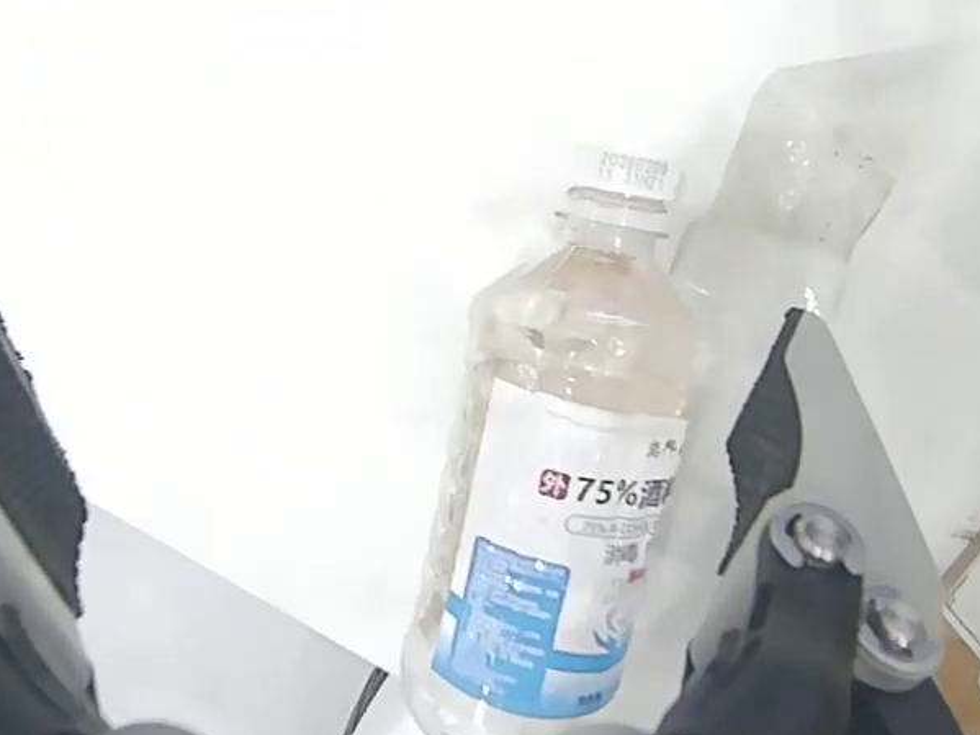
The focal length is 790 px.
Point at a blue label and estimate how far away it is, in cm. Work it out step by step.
Location: (498, 652)
Edge pixels: (448, 609), (621, 666)
Span in the image = √((621 − 448)² + (666 − 609)²) = 182 px
Real span ≈ 5.0 cm
Depth = focal length × real span ÷ span in the image = 790 × 5.0 ÷ 182 = 21.7 cm
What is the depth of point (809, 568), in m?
0.08
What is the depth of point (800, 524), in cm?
8.3
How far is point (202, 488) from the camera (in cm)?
30.1
